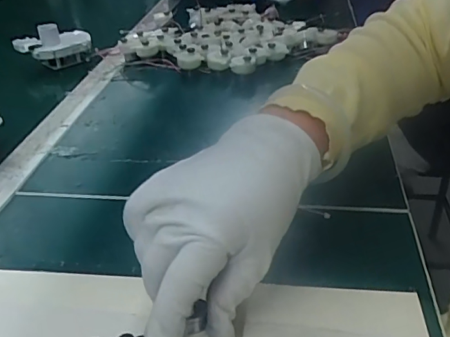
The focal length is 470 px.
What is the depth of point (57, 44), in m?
0.659
